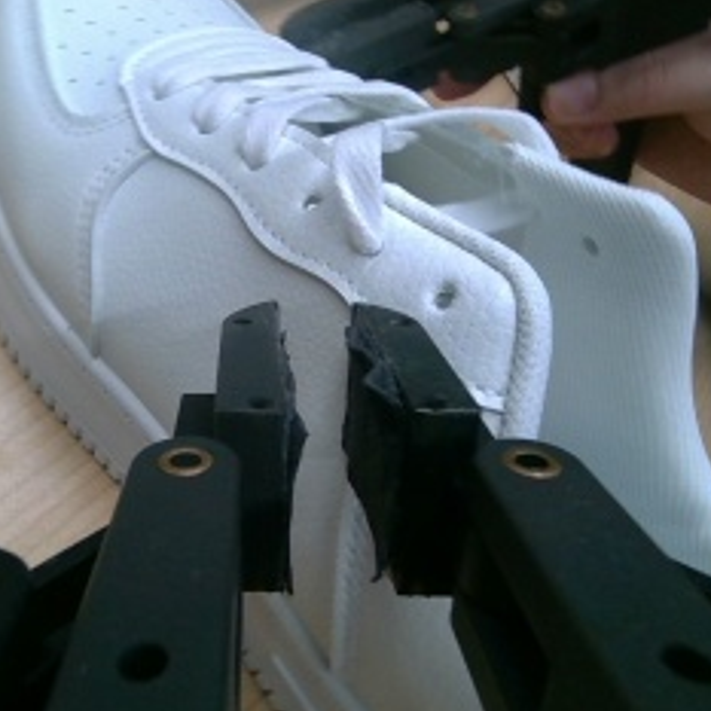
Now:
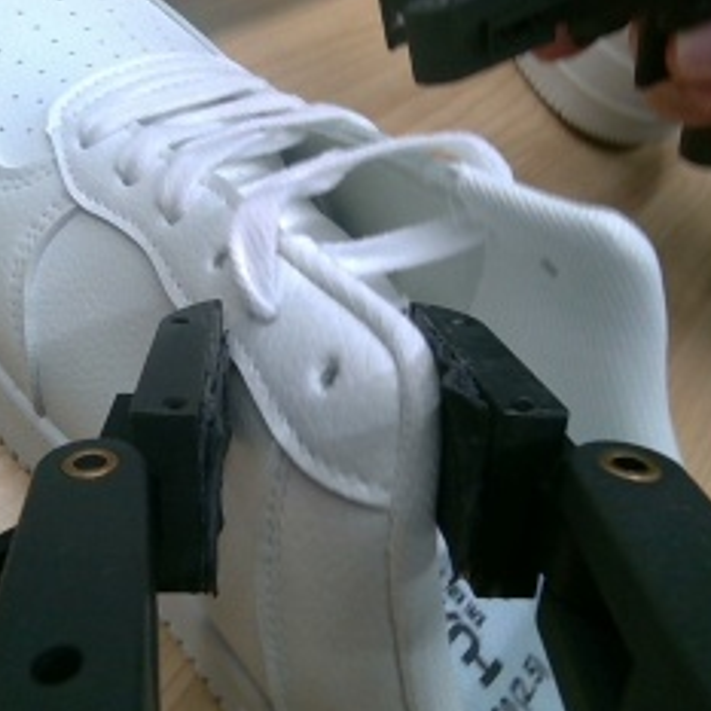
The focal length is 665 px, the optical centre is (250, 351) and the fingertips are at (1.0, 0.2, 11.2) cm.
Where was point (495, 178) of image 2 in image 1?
[546, 157]
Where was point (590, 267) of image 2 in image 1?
[632, 243]
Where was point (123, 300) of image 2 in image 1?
[197, 241]
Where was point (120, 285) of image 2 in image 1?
[195, 226]
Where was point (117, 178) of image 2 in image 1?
[194, 127]
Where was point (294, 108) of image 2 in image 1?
[355, 82]
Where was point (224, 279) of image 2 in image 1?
[319, 218]
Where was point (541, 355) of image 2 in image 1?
[577, 334]
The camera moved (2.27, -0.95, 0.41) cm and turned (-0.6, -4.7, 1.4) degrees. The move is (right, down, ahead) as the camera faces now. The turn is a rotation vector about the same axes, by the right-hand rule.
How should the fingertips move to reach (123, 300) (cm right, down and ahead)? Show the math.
In image 1: (197, 241)
Lens distortion: small
Corrected for the turn = (197, 241) rotated by (0.6, 4.7, -1.4) degrees = (249, 235)
Shift in x = 249 - 123 = 126 px
Pixels from centre = 249 - 250 = -1 px
Depth = (focal length × move right - pixels from centre × move ahead) / shift = (665 × 2.27 - (-1) × 0.41) / 126 = (1509.55 - (-0.41)) / 126 = 1509.96 / 126 = 12.0 cm
Right of the camera = (x - centre x) × depth / focal length = (123 - 250) × 12.0 / 665 = -2.3 cm
Down from the camera = (y - centre y) × depth / focal length = (300 - 351) × 12.0 / 665 = -0.9 cm
Offset = (right, down, depth) - fingertips = (-2.3, -0.9, 12.0) - (1.0, 0.2, 11.2) = (-3.3, -1.1, 0.8) cm
Is that point where the fingertips would close? maybe
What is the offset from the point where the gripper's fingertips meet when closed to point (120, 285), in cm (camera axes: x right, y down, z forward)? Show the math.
In image 1: (195, 226)
Lens distortion: small
Corrected for the turn = (195, 226) rotated by (0.6, 4.7, -1.4) degrees = (247, 220)
Shift in x = 247 - 120 = 127 px
Pixels from centre = 247 - 250 = -3 px
Depth = (focal length × move right - pixels from centre × move ahead) / shift = (665 × 2.27 - (-3) × 0.41) / 127 = (1509.55 - (-1.23)) / 127 = 1510.78 / 127 = 11.9 cm
Right of the camera = (x - centre x) × depth / focal length = (120 - 250) × 11.9 / 665 = -2.3 cm
Down from the camera = (y - centre y) × depth / focal length = (285 - 351) × 11.9 / 665 = -1.2 cm
Offset = (right, down, depth) - fingertips = (-2.3, -1.2, 11.9) - (1.0, 0.2, 11.2) = (-3.3, -1.4, 0.7) cm
Is that point where the fingertips would close? maybe
